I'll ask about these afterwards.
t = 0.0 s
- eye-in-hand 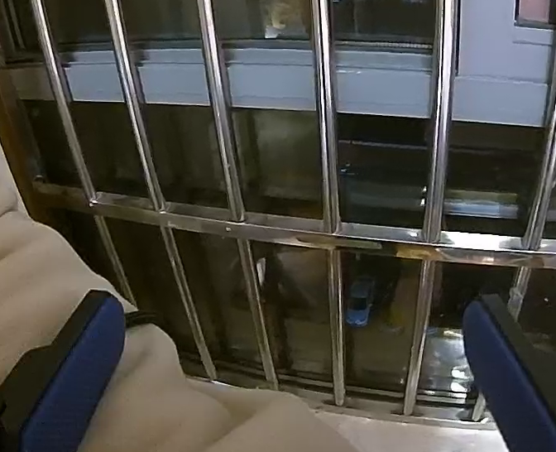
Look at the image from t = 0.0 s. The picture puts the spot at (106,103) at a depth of 506 millimetres.
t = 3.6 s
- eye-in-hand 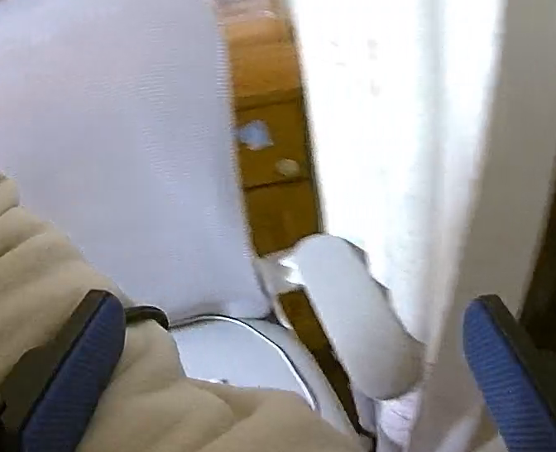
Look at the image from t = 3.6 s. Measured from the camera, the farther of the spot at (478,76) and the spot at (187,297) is the spot at (187,297).
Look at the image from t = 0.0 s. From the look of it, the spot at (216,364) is 758 millimetres from the camera.
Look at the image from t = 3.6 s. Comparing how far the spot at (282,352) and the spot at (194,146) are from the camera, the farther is the spot at (282,352).
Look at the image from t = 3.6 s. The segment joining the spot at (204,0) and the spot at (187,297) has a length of 395 millimetres.
